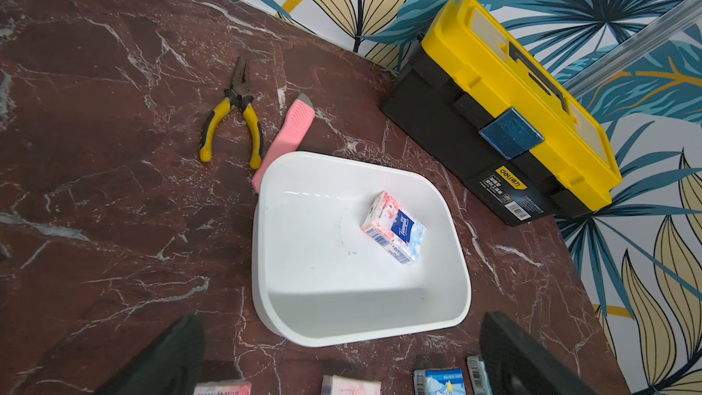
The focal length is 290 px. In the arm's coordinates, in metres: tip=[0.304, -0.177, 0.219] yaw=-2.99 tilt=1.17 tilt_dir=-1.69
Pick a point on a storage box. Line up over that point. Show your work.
Storage box: at (354, 335)
Going straight down, the gripper lands at: (207, 360)
Offset right in the picture ≈ 0.096 m
Offset up in the picture ≈ 0.015 m
Picture right, in the arm's axes = (cos(yaw), sin(yaw)) = (cos(-2.99), sin(-2.99)) = (-0.989, -0.151)
Picture up, in the arm's axes = (-sin(yaw), cos(yaw)) = (0.151, -0.989)
Move = offset right · picture right + offset up · picture up = 0.096 · (-0.989, -0.151) + 0.015 · (0.151, -0.989) = (-0.093, -0.029) m
Goal = tip + move = (0.304, -0.177) + (-0.093, -0.029) = (0.211, -0.206) m
Distance to move = √((-0.093)² + (-0.029)²) = 0.097 m
Lined up to begin with (within 0.02 m)? 0.097 ≥ 0.02, so no
